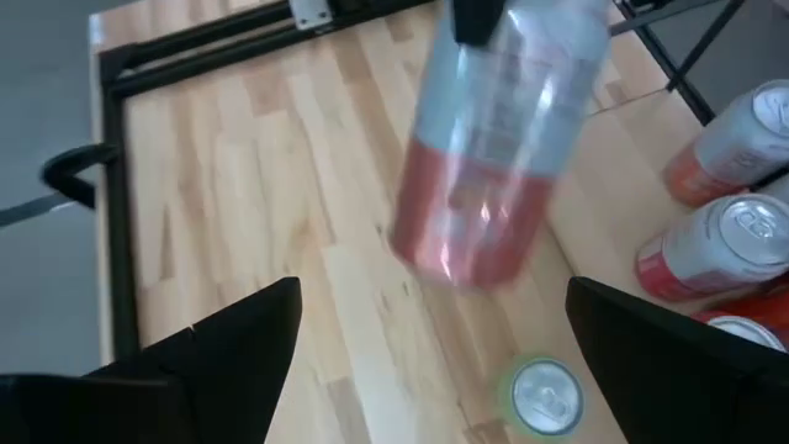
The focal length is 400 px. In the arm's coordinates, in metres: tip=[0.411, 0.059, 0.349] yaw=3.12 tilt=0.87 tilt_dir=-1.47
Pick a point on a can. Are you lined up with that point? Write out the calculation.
Can: pixel (737, 152)
Going straight down, the gripper lands at: (459, 407)
Error right in the picture: about 0.243 m
Error up in the picture: about 0.174 m
Picture right, in the arm's axes = (cos(yaw), sin(yaw)) = (cos(3.12), sin(3.12)) = (-1.000, 0.022)
Picture up, in the arm's axes = (-sin(yaw), cos(yaw)) = (-0.022, -1.000)
Move = error right * picture right + error up * picture up = 0.243 * (-1.000, 0.022) + 0.174 * (-0.022, -1.000) = (-0.247, -0.169) m
Goal = tip + move = (0.411, 0.059) + (-0.247, -0.169) = (0.164, -0.110) m
Distance to move = sqrt((-0.247)^2 + (-0.169)^2) = 0.299 m
Lined up (within 0.02 m)? 0.299 >= 0.02, so no
